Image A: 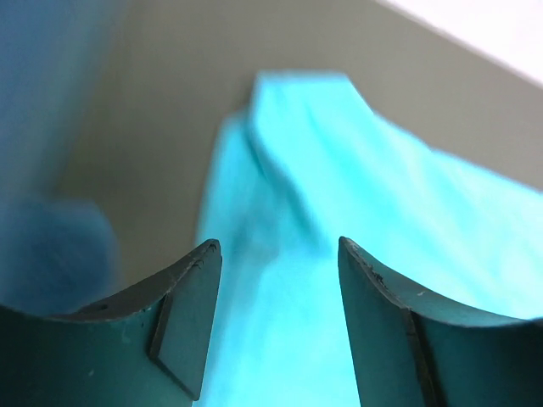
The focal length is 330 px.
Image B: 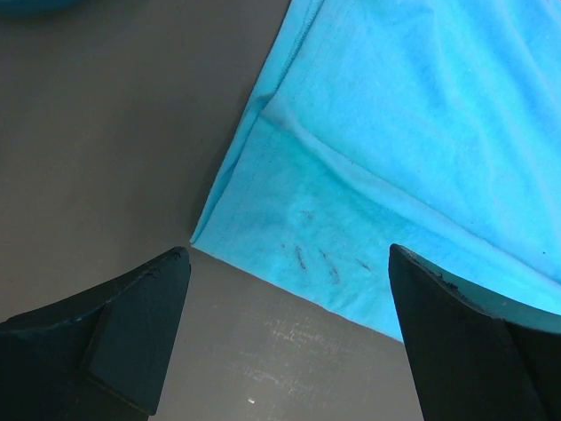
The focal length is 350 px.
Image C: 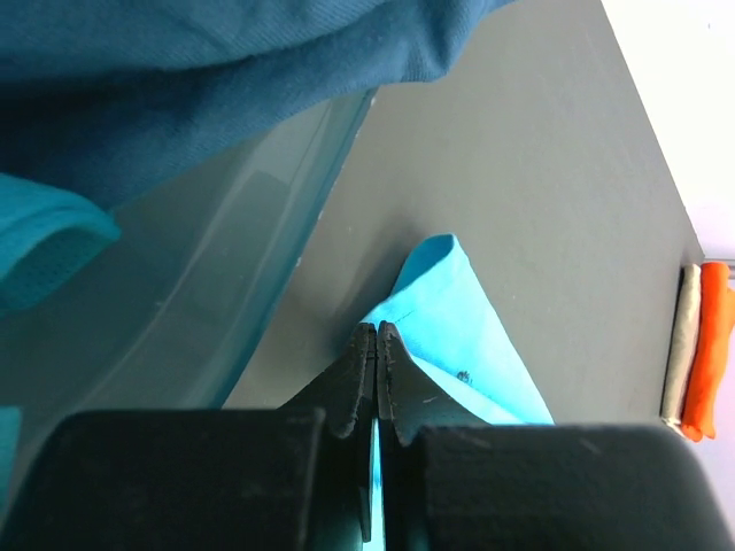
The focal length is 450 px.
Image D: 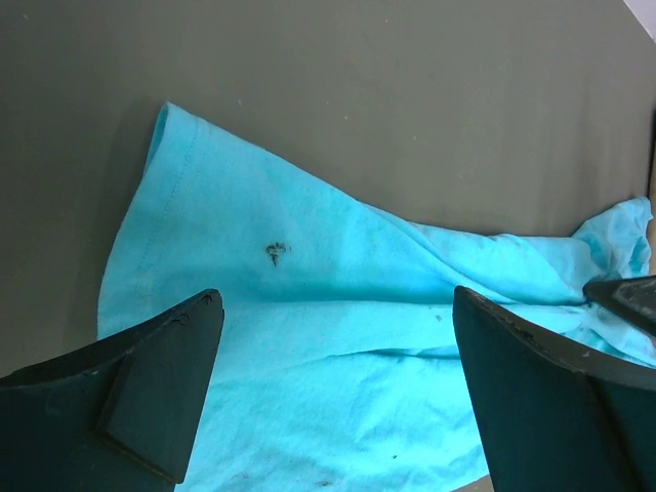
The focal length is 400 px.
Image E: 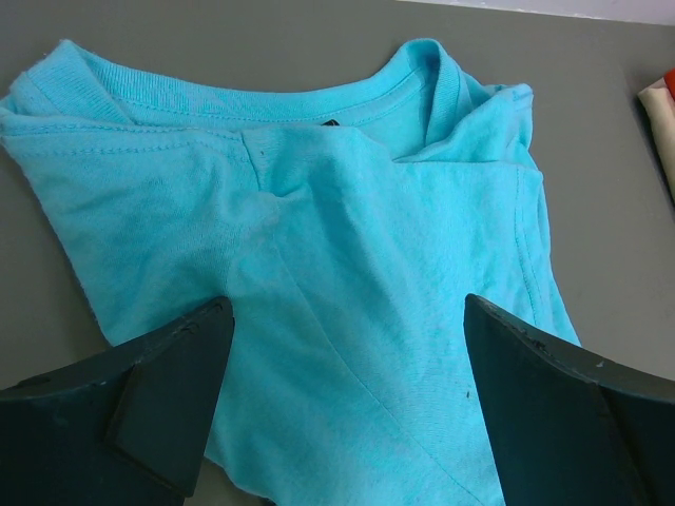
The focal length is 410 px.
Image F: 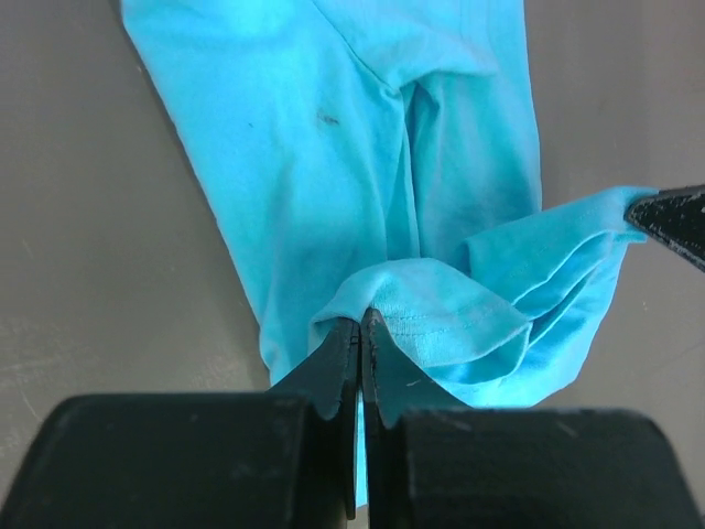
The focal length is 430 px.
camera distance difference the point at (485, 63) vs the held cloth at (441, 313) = 2.6in
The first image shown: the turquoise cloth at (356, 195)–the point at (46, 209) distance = 6.7in
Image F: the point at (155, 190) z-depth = 7.4in
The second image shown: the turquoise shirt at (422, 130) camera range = 9.5in
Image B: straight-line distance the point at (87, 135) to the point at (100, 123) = 0.4in
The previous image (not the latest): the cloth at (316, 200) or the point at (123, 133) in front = the point at (123, 133)
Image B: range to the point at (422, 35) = 9.4in
